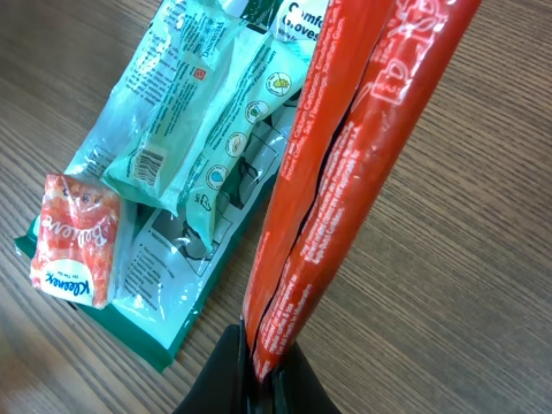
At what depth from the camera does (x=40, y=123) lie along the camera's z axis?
274mm

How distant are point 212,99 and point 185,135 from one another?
23mm

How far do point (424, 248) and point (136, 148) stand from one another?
0.163m

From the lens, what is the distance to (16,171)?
0.922 feet

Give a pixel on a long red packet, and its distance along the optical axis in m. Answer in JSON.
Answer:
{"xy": [355, 173], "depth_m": 0.058}

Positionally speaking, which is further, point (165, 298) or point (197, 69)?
point (165, 298)

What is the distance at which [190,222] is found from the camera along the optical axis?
207 mm

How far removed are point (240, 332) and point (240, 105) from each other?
5.01 inches

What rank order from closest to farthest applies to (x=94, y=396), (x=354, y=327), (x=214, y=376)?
(x=214, y=376) → (x=354, y=327) → (x=94, y=396)

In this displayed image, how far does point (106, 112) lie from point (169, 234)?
0.291 feet

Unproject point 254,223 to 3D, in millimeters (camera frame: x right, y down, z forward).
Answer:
(-13, 10, 226)

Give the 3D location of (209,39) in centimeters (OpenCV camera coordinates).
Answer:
(-3.4, -8.5, 18.8)

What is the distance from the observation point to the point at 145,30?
0.812 ft

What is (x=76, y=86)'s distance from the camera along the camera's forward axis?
26.4 centimetres

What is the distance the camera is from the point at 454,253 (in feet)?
0.649

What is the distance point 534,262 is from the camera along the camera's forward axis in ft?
0.618

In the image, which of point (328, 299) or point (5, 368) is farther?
point (5, 368)

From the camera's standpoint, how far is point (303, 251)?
6.6 centimetres
